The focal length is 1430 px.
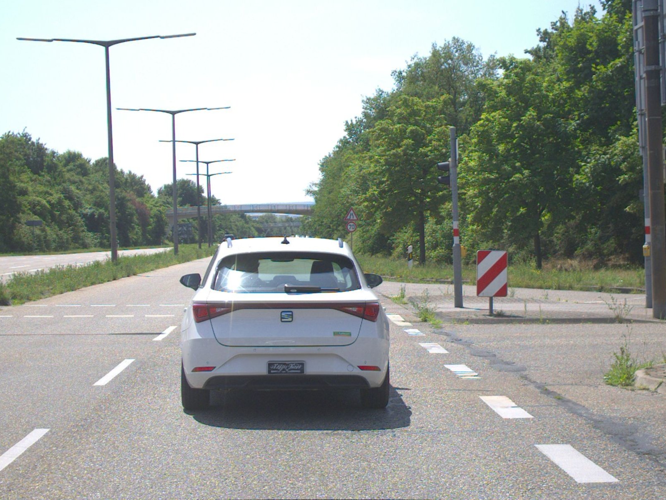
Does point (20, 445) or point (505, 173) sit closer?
point (20, 445)

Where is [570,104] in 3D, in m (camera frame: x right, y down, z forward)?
(8.53, -5.19, 51.39)

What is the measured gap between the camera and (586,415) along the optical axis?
11.8 metres

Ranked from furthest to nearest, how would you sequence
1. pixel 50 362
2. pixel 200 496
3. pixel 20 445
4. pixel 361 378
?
pixel 50 362
pixel 361 378
pixel 20 445
pixel 200 496

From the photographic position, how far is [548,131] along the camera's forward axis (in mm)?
49110

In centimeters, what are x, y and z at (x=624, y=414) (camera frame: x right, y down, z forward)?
(237, 133, 1163)

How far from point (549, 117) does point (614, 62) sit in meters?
2.83

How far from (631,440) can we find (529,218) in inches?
1563

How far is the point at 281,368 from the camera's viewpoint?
10729 mm

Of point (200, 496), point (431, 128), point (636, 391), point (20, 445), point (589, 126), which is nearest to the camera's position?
point (200, 496)

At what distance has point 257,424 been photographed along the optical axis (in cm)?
1113

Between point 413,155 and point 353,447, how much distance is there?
154ft

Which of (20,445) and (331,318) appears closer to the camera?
(20,445)

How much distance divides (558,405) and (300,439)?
115 inches

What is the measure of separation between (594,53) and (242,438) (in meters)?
39.4

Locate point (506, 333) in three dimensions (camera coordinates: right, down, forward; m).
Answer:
(2.52, 1.20, 20.76)

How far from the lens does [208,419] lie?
444 inches

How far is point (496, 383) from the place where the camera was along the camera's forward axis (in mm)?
14045

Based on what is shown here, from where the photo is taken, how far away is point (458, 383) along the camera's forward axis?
14.1 m

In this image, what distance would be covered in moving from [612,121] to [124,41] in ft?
61.8

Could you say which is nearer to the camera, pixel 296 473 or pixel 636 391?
pixel 296 473

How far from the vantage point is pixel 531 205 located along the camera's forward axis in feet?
169

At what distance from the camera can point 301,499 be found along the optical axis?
798 cm
